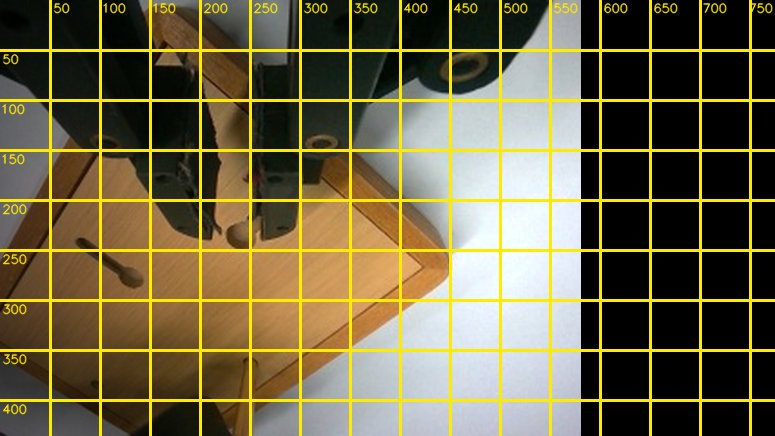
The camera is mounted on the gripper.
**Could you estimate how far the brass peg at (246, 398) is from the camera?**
About 14.6 cm.

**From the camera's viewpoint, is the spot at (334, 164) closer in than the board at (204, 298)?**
Yep.

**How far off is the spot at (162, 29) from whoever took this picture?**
About 10.2 cm.

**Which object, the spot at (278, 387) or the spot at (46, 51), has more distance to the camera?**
The spot at (278, 387).

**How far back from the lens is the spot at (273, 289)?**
About 13.9 cm.

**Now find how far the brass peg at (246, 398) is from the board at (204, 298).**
About 4.1 cm.

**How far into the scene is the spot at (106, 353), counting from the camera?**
About 16.5 cm.

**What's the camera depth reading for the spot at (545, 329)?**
About 16.2 cm.

